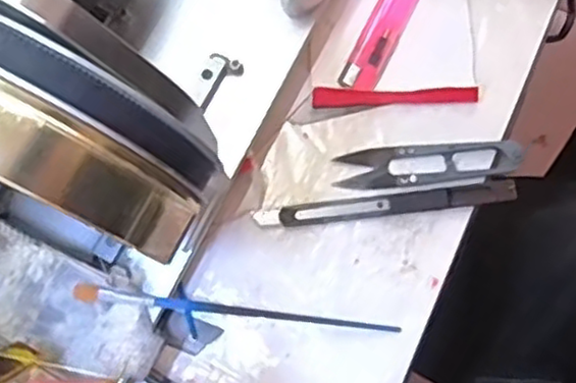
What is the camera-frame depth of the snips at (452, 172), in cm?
39.3
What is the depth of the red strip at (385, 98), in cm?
40.3
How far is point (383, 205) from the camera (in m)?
0.384
